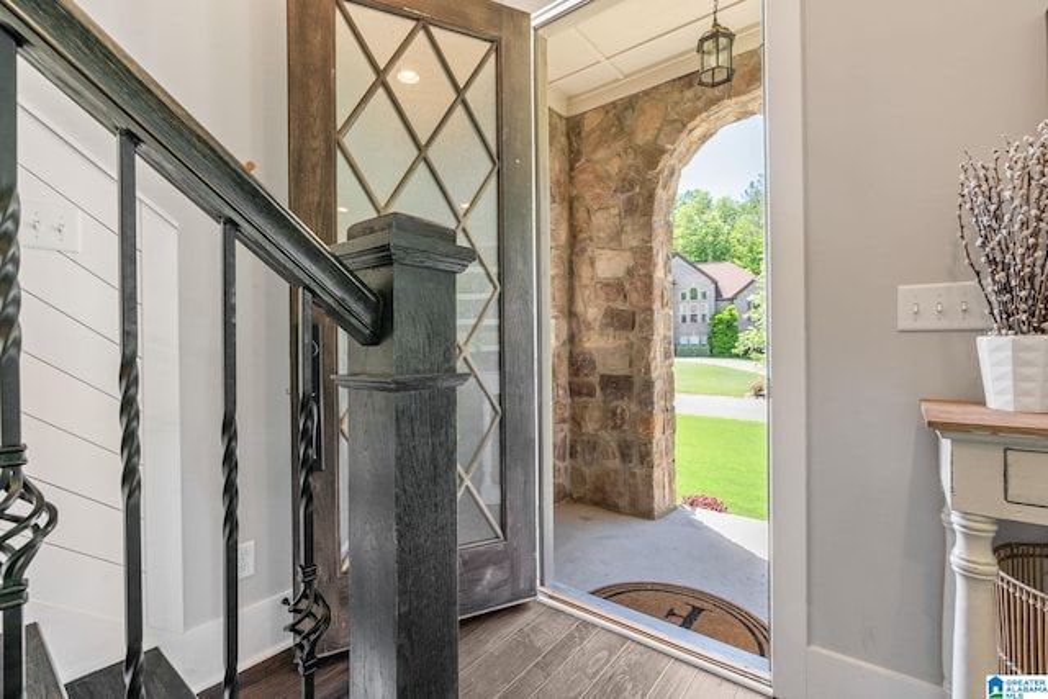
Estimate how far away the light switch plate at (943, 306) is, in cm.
130.4
